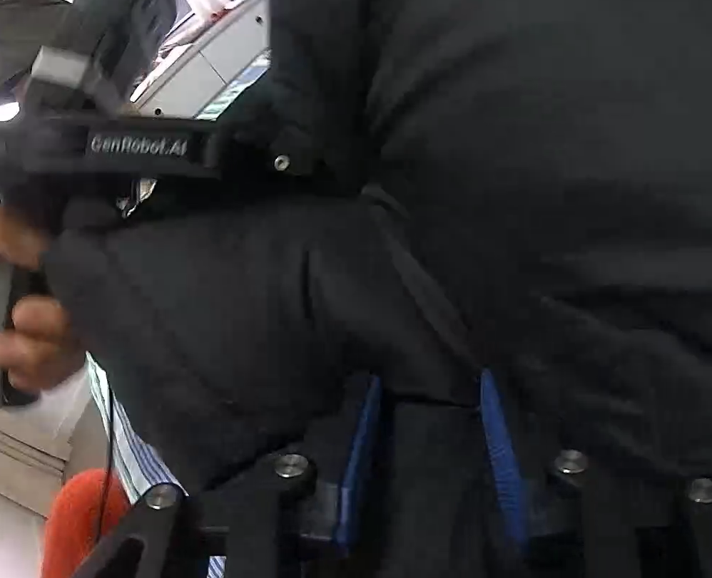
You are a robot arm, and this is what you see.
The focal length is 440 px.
Query: I want to know how far pixel column 73, row 94 is from the camera.
Result: About 12.4 cm.
Query: Please report the distance between the lens and pixel column 437, row 385.
Result: About 11.9 cm.
Query: Please tell me whether pixel column 168, row 55 or pixel column 406, row 346 is farther from the camera.
Result: Pixel column 168, row 55.
Query: Could you work out the distance between pixel column 73, row 94 and pixel column 437, row 385?
Result: About 15.9 cm.
Query: Camera-to-pixel column 123, row 274 range?
Result: About 12.0 cm.
